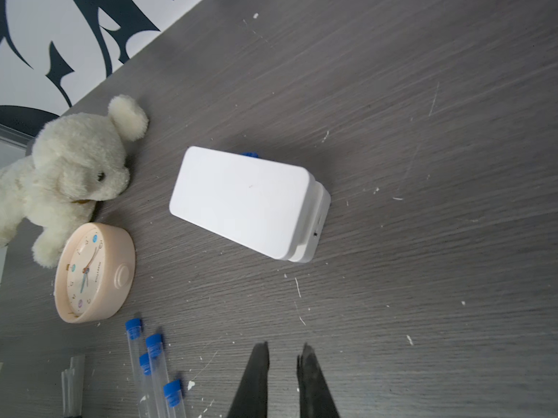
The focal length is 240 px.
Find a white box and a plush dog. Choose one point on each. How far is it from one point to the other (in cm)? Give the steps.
White box: at (243, 198), depth ≈ 19.7 cm
Plush dog: at (70, 168), depth ≈ 29.4 cm
Offset in the image plane ≈ 23.4 cm
Depth offset = 29.4 − 19.7 = 9.7 cm
Distance = √(offset in the image plane² + depth offset²) = √(23.4² + 9.7²) = 25.3 cm
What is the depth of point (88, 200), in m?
0.368
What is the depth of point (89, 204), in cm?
37.3
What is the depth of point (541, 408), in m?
0.137
